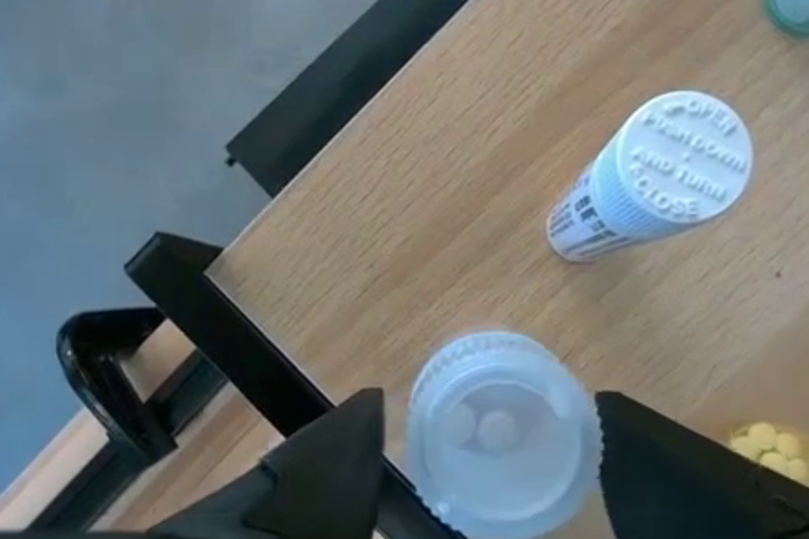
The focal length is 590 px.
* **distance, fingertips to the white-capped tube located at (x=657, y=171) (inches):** 2.1
